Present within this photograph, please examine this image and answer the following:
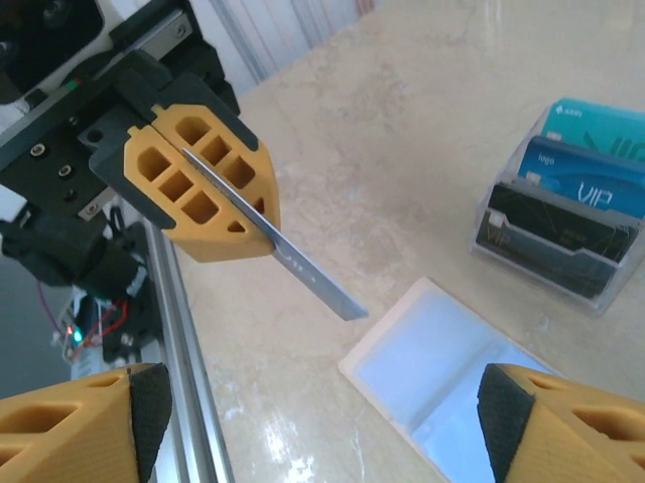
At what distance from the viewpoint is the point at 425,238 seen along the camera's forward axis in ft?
1.196

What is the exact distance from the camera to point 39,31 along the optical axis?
0.394ft

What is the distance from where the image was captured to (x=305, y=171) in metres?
0.483

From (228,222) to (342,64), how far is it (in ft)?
1.693

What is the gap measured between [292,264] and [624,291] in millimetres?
256

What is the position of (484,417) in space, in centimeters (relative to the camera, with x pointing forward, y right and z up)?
(9.2, 3.8, -4.2)

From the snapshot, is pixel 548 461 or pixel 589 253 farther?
pixel 589 253

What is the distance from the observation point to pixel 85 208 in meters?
0.183

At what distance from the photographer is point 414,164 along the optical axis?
0.422 m

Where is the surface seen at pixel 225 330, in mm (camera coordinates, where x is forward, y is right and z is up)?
(393, -94, -91)

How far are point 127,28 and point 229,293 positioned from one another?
30.1 cm

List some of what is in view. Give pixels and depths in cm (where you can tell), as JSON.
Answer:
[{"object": "clear stand", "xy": [595, 292]}, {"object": "single credit card", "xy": [303, 270], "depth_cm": 15.6}]

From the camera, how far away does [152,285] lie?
0.460 meters

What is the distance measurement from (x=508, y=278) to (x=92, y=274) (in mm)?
406

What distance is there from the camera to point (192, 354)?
393mm

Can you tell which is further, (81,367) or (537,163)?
(81,367)

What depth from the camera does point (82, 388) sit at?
0.077 m

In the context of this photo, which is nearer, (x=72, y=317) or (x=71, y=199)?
(x=71, y=199)
